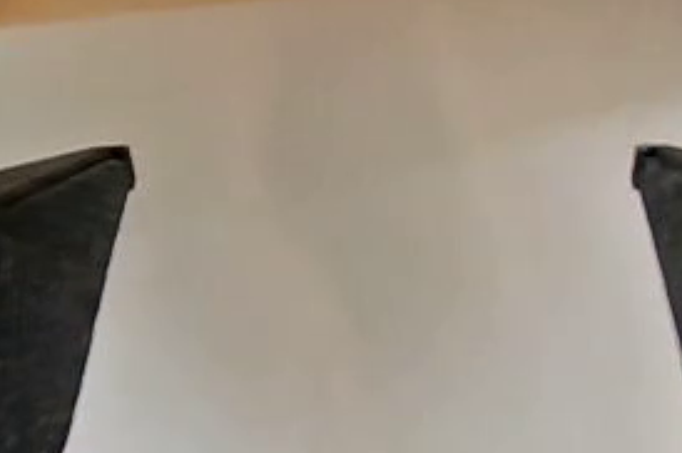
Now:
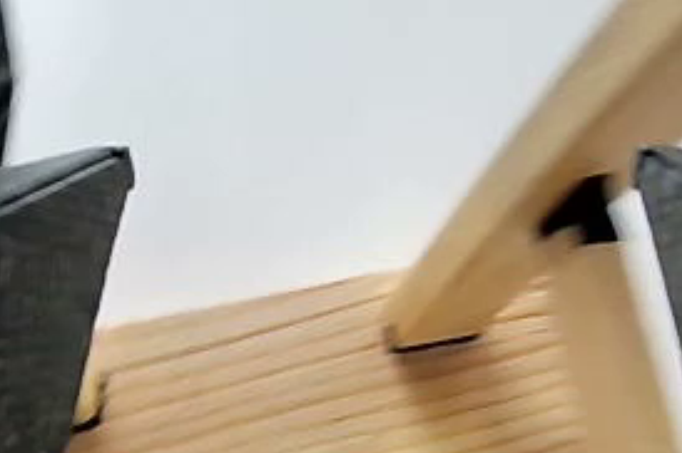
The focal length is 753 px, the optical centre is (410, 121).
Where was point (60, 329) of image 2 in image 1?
on the gripper
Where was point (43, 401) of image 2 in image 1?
on the gripper
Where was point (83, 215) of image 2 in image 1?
on the gripper
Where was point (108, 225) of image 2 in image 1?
on the gripper
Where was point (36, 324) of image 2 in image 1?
on the gripper
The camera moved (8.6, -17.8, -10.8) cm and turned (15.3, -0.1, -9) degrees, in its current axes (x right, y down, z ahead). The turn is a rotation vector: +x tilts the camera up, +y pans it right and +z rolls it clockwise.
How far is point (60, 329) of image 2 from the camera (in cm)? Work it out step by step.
Match in image 1: it moves with the camera, so can't triangulate
Depth ≈ 8.3 cm
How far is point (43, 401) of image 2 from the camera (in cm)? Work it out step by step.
Match in image 1: it moves with the camera, so can't triangulate
Depth ≈ 8.0 cm
